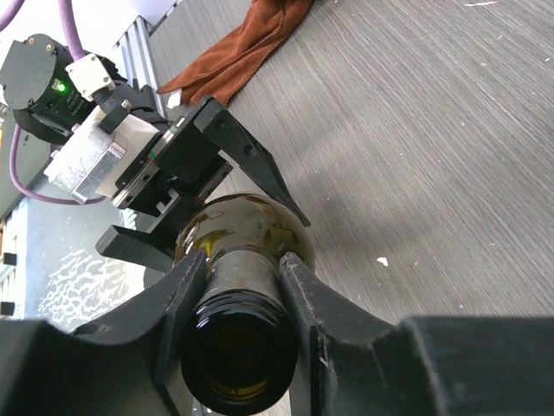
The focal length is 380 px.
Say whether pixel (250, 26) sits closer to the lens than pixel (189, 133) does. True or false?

False

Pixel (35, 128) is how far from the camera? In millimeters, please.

Pixel (35, 128) sits about 266 millimetres away.

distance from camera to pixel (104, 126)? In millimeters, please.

200 millimetres from the camera.

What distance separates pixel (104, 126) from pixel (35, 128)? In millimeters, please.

Straight line: 108 millimetres.

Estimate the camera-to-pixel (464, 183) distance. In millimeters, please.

About 309 millimetres.

